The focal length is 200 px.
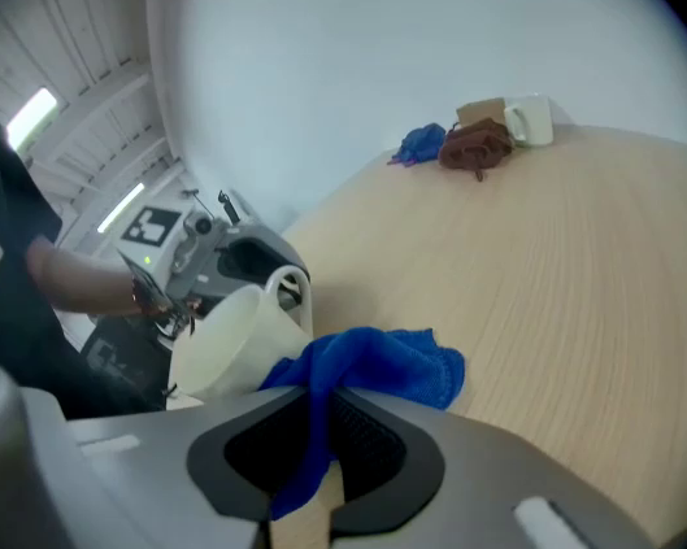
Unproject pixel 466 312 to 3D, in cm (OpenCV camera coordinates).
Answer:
(9.7, 2.8, 14.2)

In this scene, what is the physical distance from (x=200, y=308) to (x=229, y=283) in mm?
44

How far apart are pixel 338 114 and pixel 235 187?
2035 millimetres

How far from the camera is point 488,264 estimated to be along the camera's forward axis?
16.2 cm

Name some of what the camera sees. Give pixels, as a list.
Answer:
- small white mug [529,120]

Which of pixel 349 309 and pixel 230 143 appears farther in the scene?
pixel 230 143

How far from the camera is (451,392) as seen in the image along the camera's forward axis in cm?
11.0

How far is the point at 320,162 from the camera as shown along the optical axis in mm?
1078

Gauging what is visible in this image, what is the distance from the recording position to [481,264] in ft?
0.545

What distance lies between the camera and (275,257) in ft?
0.605

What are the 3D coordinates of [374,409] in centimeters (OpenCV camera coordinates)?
(1.5, 5.9, 7.6)

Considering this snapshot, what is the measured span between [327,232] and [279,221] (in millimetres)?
1967

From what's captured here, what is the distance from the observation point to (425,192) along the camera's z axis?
0.314m

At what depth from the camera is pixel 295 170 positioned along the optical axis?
4.184 ft

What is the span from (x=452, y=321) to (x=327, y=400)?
0.109 m

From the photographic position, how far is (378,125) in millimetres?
688

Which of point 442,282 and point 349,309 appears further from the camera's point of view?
point 349,309

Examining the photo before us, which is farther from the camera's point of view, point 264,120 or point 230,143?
point 230,143
